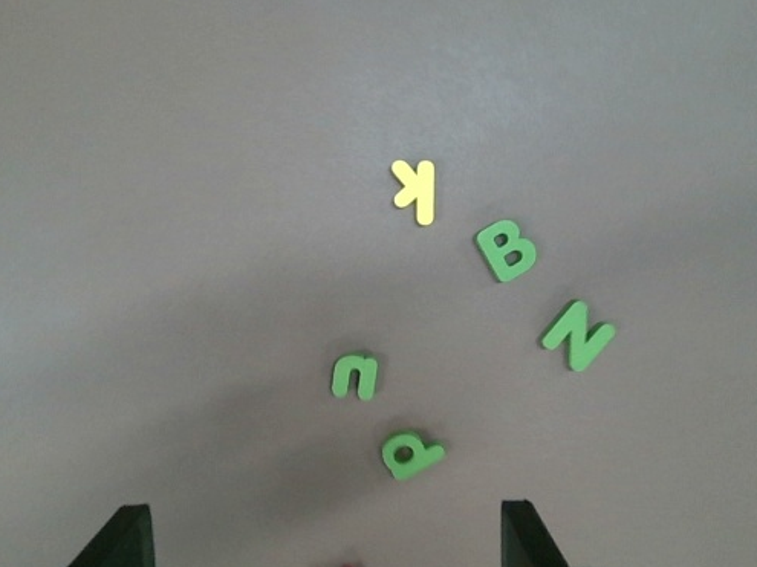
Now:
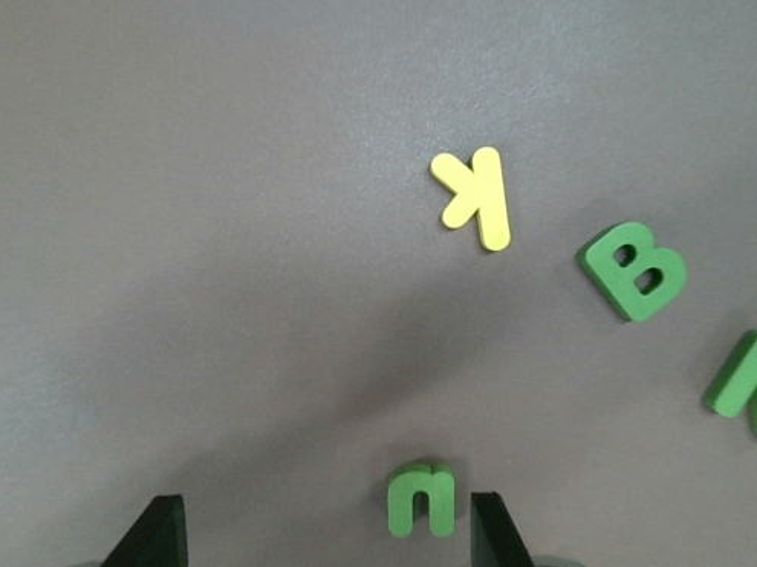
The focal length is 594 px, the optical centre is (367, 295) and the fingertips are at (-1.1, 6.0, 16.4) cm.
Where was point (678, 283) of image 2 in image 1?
[530, 262]
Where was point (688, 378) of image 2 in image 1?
[531, 323]
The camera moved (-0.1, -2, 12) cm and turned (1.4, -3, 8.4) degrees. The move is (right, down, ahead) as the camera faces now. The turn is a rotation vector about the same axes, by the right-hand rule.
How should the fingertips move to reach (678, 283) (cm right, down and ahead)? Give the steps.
Same point in image 1: (530, 262)
Lens distortion: small
Without the rotation = (530, 262) rotated by (-1.4, 3, -8.4) degrees = (558, 250)
Disparity in x = 558 - 678 = -120 px
Pixels from centre = 558 - 367 = 191 px
Depth = (focal length * move right - pixels from centre * move ahead) / disparity = (594 * (-0.1) - 191 * 12) / (-120) = (-59.4 - 2292) / (-120) = -2351.4 / (-120) = 19.6 cm
Right of the camera = (x - centre x) * depth / focal length = (678 - 367) * 19.6 / 594 = 10.3 cm
Down from the camera = (y - centre y) * depth / focal length = (283 - 295) * 19.6 / 594 = -0.4 cm
Offset = (right, down, depth) - fingertips = (10.3, -0.4, 19.6) - (-1.1, 6.0, 16.4) = (11.4, -6.4, 3.2) cm
Between the fingers? no
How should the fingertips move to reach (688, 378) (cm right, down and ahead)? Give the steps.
Same point in image 1: (531, 323)
Lens distortion: small
Without the rotation = (531, 323) rotated by (-1.4, 3, -8.4) degrees = (569, 311)
Disparity in x = 569 - 688 = -119 px
Pixels from centre = 569 - 367 = 202 px
Depth = (focal length * move right - pixels from centre * move ahead) / disparity = (594 * (-0.1) - 202 * 12) / (-119) = (-59.4 - 2424) / (-119) = -2483.4 / (-119) = 20.9 cm
Right of the camera: about 11.5 cm
Down from the camera: about 2.9 cm
Offset = (right, down, depth) - fingertips = (11.5, 2.9, 20.9) - (-1.1, 6.0, 16.4) = (12.6, -3.1, 4.5) cm
Between the fingers? no
